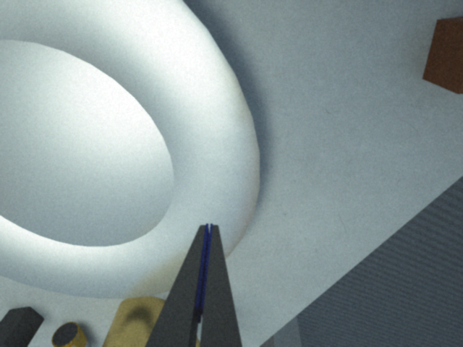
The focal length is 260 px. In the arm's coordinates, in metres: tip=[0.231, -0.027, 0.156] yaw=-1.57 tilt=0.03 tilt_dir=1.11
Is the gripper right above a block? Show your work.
Block: at (19, 327)
Spot straight below the gripper: (220, 159)
Offset right in the image ≈ -0.204 m
Offset up in the image ≈ -0.189 m
Image right, in the arm's axes = (cos(yaw), sin(yaw)) = (cos(-1.57), sin(-1.57)) = (0.001, -1.000)
Image up, in the arm's axes = (-sin(yaw), cos(yaw)) = (1.000, 0.001)
Move = offset right × image right + offset up × image up = -0.204 × (0.001, -1.000) + (-0.189) × (1.000, 0.001) = (-0.189, 0.204) m
Target = tip + move = (0.231, -0.027) + (-0.189, 0.204) = (0.042, 0.177) m
Distance to move = √((-0.189)² + 0.204²) = 0.278 m
Lined up (within 0.02 m)? 0.278 ≥ 0.02, so no
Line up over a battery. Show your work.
Battery: at (69, 336)
Spot straight below the gripper: (220, 159)
Offset right in the image ≈ -0.164 m
Offset up in the image ≈ -0.213 m
Image right, in the arm's axes = (cos(yaw), sin(yaw)) = (cos(-1.57), sin(-1.57)) = (0.001, -1.000)
Image up, in the arm's axes = (-sin(yaw), cos(yaw)) = (1.000, 0.001)
Move = offset right × image right + offset up × image up = -0.164 × (0.001, -1.000) + (-0.213) × (1.000, 0.001) = (-0.213, 0.164) m
Target = tip + move = (0.231, -0.027) + (-0.213, 0.164) = (0.018, 0.137) m
Distance to move = √((-0.213)² + 0.164²) = 0.269 m
Lined up already (within 0.02 m)? 0.269 ≥ 0.02, so no
